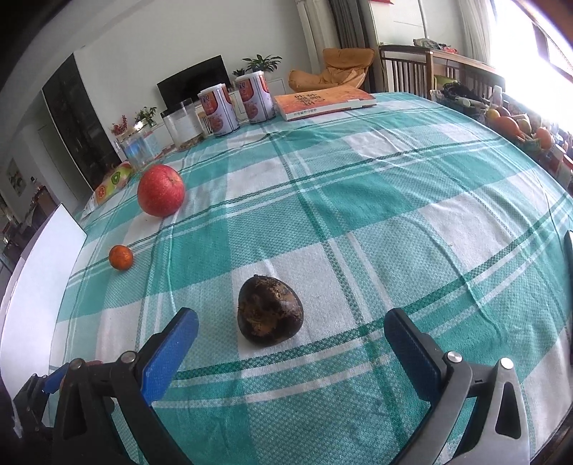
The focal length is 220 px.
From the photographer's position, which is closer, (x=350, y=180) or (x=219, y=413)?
(x=219, y=413)

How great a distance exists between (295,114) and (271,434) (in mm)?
467

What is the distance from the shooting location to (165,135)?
2219 millimetres

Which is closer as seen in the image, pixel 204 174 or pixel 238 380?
pixel 238 380

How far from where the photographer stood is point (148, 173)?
0.716 ft

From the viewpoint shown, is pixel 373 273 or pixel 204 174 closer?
pixel 373 273

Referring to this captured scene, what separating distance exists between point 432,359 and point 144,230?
326 mm

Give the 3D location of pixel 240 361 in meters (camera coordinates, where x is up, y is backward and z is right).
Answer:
(-0.073, -0.124, -0.031)

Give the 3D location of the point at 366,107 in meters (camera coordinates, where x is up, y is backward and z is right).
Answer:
(0.295, -0.382, 0.164)

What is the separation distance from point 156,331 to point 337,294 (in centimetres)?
14.8

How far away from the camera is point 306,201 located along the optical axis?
21.1 cm

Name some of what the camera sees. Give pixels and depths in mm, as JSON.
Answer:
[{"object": "dark round fruit", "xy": [269, 316], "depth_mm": 118}, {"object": "orange", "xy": [120, 257], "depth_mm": 195}, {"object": "book", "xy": [322, 102], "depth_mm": 386}, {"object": "apple", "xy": [161, 190], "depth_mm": 224}]

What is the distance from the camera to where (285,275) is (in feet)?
0.532

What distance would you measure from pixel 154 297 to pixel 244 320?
111 millimetres

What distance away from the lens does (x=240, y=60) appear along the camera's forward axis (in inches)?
74.09

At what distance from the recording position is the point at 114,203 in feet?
1.253

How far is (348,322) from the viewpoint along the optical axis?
0.127 meters

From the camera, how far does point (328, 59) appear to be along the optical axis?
163.2 cm
